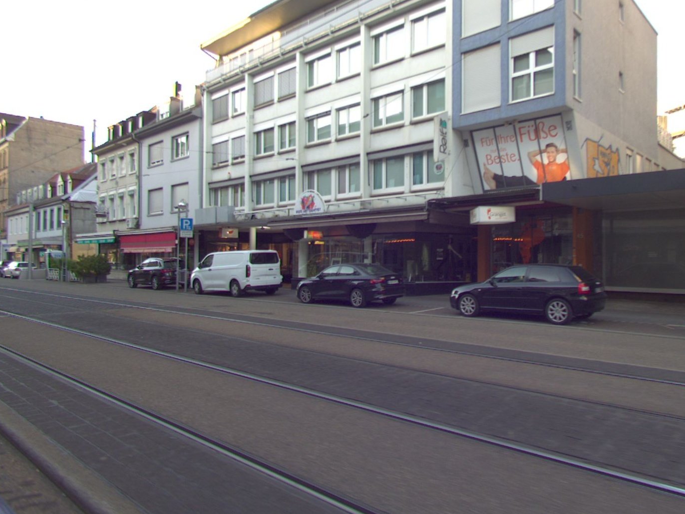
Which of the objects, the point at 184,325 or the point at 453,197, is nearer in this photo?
the point at 184,325

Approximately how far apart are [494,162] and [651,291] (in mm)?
7036

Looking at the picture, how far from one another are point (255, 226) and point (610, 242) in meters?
16.9

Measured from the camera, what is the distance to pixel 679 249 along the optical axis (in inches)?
606

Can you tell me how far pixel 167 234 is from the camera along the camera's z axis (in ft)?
109

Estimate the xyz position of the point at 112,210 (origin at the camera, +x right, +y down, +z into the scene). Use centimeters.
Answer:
(-1876, -372, 4237)

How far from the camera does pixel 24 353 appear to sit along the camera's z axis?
26.1ft

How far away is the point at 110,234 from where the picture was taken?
124 feet

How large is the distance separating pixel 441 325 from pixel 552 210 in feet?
28.5

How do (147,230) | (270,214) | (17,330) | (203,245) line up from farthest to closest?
(147,230)
(203,245)
(270,214)
(17,330)

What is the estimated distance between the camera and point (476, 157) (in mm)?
19100

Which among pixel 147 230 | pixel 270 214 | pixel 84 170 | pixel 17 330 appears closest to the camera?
pixel 17 330

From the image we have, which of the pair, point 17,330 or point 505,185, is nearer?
point 17,330

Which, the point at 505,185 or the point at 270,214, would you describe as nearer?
the point at 505,185

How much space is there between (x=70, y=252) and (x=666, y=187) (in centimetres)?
4958

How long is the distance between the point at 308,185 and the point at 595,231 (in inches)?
545

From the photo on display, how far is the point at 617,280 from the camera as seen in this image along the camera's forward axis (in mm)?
16712

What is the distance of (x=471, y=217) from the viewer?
19.6m

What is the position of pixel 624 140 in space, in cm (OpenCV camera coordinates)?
(1173, -472, 1984)

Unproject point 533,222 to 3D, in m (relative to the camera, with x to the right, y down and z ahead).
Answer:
(8.58, -1.52, 21.73)

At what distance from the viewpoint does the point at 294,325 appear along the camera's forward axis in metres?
11.0

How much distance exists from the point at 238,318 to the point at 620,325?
30.3ft

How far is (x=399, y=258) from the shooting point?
1203 inches
